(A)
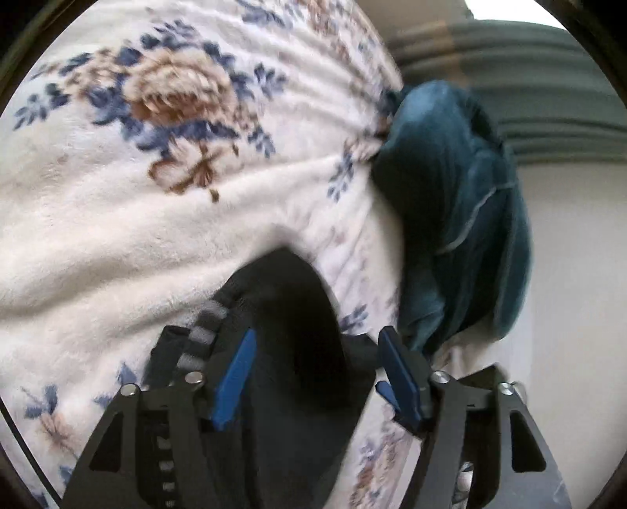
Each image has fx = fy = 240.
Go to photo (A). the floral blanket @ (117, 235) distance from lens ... 3.6 inches
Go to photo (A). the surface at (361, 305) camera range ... 13.0 inches
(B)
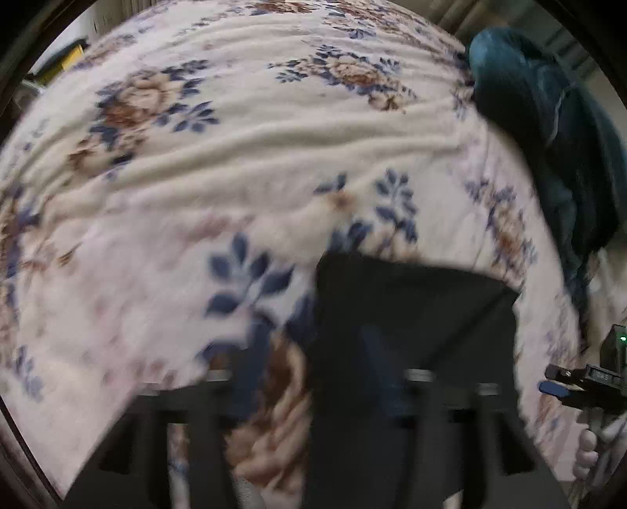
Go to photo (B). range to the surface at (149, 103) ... 6.6 inches
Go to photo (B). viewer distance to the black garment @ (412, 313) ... 7.7 inches
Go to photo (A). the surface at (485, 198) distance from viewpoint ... 17.5 inches
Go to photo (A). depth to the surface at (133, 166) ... 3.8 inches
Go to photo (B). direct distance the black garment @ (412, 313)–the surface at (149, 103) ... 13.7 inches
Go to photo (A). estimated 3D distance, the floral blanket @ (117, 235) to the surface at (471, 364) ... 39.5 inches
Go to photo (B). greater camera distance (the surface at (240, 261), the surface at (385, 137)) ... the surface at (385, 137)
